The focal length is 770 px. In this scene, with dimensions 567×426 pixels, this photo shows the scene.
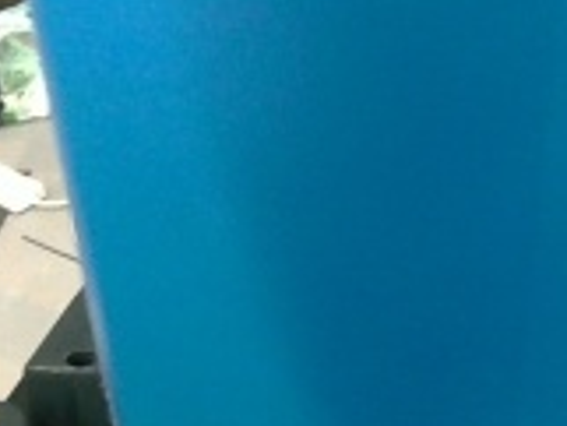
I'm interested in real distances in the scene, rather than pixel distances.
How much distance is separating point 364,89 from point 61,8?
0.060 ft

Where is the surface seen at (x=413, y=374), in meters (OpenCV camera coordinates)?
(0.010, 0.012, 0.055)

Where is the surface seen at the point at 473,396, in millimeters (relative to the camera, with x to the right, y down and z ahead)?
(14, 14, 56)

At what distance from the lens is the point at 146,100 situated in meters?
0.05

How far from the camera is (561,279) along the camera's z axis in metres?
0.05

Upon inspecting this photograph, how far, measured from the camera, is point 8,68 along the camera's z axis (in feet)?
7.22

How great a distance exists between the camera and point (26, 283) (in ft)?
5.09

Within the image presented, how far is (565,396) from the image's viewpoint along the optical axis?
0.06 meters

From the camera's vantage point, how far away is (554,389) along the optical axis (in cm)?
5.5

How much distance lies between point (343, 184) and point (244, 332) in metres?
0.01

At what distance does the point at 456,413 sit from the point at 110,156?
3.1 centimetres

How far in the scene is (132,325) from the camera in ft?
0.18

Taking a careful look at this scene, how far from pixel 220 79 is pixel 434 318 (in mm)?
22

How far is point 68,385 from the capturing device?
0.08 m

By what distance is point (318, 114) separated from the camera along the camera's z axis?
0.153ft

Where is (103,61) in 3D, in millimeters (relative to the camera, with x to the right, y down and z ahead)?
(-11, -9, 46)

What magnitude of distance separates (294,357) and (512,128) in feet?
0.07

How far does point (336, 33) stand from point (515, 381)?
0.095 ft
